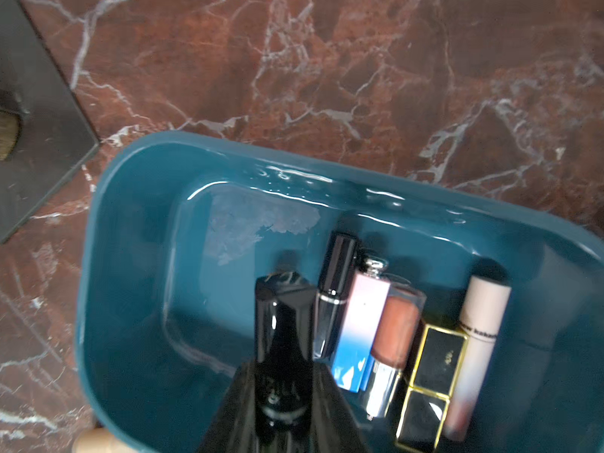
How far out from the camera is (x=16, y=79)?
0.20 meters

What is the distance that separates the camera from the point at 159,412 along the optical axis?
0.15 metres

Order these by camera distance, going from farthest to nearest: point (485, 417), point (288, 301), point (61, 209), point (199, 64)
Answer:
point (61, 209)
point (199, 64)
point (485, 417)
point (288, 301)

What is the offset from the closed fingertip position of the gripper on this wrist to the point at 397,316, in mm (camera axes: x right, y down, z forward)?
(63, -2, 62)

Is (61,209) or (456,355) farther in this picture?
(61,209)

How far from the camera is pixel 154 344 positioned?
0.18 m

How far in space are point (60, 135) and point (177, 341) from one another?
184 millimetres

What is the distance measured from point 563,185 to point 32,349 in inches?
17.01

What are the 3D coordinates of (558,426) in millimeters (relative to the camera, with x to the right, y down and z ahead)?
(112, 81, 121)

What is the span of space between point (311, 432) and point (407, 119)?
163 mm

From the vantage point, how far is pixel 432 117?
0.541 feet

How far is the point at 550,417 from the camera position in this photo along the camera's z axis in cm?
12.5

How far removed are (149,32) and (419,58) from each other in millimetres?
190

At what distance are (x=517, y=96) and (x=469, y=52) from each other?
1.44 inches

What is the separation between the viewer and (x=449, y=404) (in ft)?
0.51

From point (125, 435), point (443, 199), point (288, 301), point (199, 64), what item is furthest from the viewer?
point (199, 64)

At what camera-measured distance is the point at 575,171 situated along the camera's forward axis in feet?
0.52

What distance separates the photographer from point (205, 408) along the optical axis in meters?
0.16

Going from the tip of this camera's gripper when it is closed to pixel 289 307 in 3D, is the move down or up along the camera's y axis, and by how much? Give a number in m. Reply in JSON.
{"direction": "up", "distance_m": 0.029}

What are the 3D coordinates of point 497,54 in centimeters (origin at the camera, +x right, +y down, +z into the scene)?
(11.2, -9.2, 15.8)

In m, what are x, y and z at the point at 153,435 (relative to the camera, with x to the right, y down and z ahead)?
(-0.087, 0.113, 0.139)

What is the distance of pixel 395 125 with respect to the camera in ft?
0.55

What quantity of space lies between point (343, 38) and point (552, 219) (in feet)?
0.47

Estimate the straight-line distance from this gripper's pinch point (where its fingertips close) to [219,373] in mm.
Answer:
120

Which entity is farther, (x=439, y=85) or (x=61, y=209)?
(x=61, y=209)

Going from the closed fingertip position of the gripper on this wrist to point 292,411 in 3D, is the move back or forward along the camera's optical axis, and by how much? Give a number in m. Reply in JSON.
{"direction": "back", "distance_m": 0.018}

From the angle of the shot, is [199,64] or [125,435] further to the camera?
[199,64]
